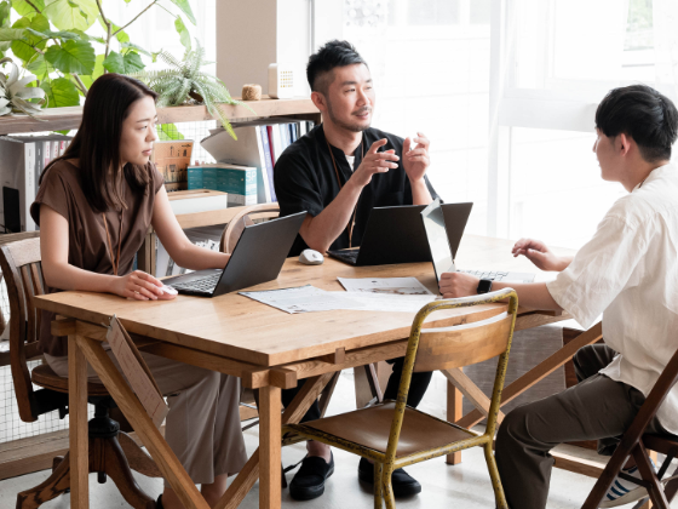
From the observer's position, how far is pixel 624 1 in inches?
132

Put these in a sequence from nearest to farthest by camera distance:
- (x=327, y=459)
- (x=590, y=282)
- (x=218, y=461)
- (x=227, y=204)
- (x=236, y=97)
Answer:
1. (x=590, y=282)
2. (x=218, y=461)
3. (x=327, y=459)
4. (x=227, y=204)
5. (x=236, y=97)

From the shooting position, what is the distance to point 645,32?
3319 mm

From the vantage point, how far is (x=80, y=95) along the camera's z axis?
4.70 metres

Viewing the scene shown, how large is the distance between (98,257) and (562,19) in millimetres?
1852

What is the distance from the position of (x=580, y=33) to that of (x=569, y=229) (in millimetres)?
712

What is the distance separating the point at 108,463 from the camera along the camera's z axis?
2.85m

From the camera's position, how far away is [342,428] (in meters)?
2.31

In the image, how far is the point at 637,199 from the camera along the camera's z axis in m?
2.22

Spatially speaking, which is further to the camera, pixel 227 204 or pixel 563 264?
pixel 227 204

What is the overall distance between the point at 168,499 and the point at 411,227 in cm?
99

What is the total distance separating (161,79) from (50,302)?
1351 millimetres

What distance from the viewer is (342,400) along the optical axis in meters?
3.98

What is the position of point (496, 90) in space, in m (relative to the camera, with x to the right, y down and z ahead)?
(0.59, -0.62, 3.78)

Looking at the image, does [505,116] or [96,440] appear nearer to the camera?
[96,440]

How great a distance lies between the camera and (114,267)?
2.84 metres

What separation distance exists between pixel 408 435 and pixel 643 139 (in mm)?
863

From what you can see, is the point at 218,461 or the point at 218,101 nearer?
the point at 218,461

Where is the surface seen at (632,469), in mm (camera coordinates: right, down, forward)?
(706, 517, 2415)

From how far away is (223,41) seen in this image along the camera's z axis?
14.8ft

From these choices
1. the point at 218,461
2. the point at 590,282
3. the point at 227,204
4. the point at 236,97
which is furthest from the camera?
the point at 236,97

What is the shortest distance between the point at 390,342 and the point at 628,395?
55 cm

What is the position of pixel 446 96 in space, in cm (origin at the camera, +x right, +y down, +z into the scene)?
(42, -61, 392)
